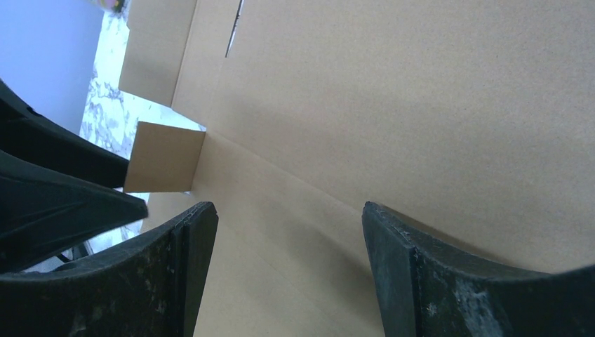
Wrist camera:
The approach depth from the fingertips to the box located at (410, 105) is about 3.4 centimetres.
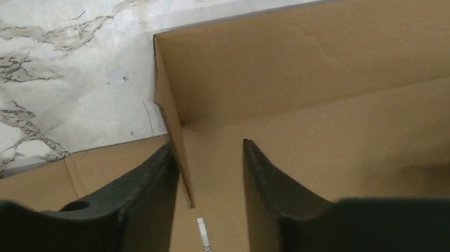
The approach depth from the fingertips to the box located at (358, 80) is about 4.7 centimetres.
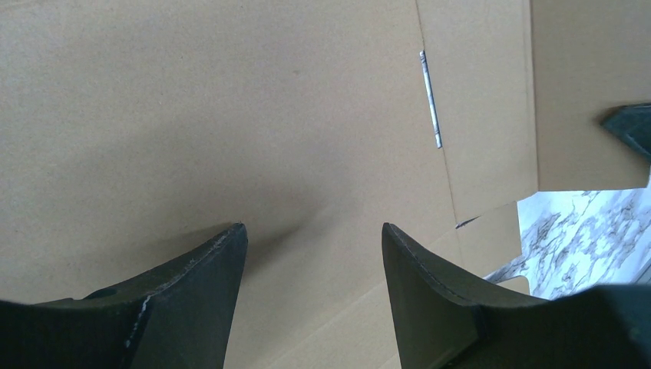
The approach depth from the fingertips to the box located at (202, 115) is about 3.0 centimetres.
